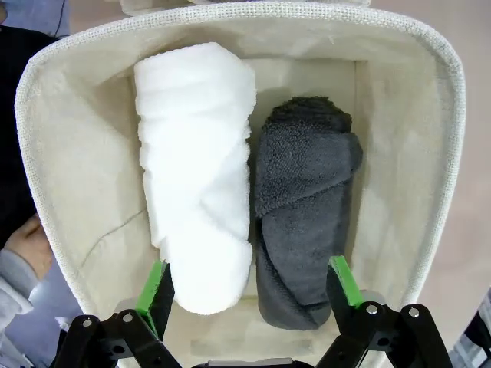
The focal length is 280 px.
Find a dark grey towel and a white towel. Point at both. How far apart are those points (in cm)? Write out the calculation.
Dark grey towel: at (303, 215), depth: about 19.8 cm
White towel: at (196, 223), depth: about 19.0 cm
Offset across the image: about 7.6 cm
Depth offset = 19.8 - 19.0 = 0.8 cm
Straight-line distance = sqrt(offset across the image^2 + depth offset^2) = sqrt(7.6^2 + 0.8^2) = 7.6 cm
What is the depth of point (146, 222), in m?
0.242
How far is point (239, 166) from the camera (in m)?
0.196
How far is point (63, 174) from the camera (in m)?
0.140
